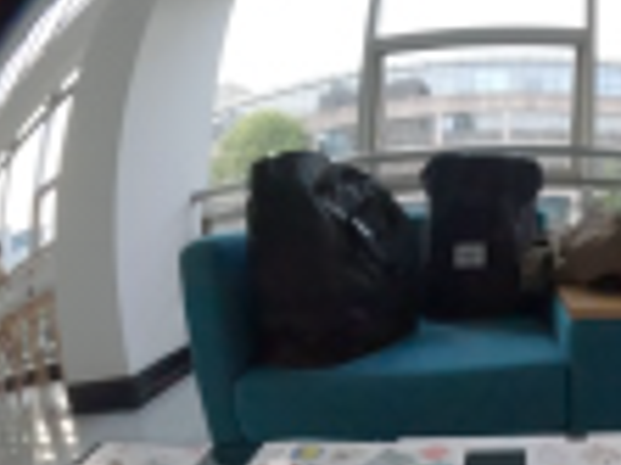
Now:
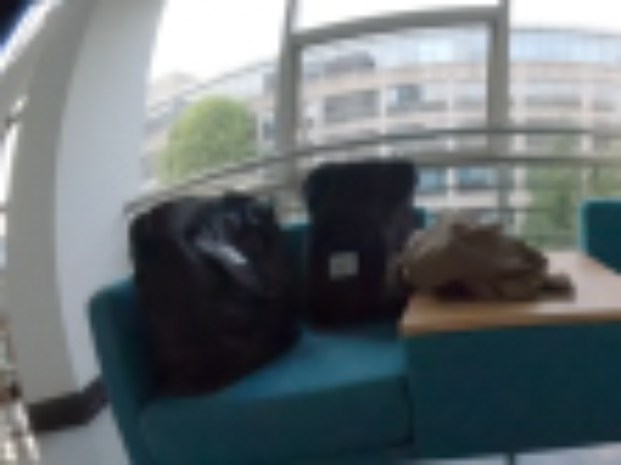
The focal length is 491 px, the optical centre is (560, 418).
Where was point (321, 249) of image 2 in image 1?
[445, 237]
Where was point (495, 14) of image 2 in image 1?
[581, 36]
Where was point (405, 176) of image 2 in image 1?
[531, 174]
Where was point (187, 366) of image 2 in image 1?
[303, 334]
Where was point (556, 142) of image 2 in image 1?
out of view
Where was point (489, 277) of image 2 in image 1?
out of view
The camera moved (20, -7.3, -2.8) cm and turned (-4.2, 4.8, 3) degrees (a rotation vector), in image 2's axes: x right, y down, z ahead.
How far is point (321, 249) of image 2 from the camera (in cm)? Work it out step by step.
In image 1: (445, 237)
Lens distortion: too large to triangulate
Depth ≈ 105.1 cm
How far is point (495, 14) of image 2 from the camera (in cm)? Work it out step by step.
In image 1: (581, 36)
Lens distortion: too large to triangulate
Depth ≈ 213.6 cm
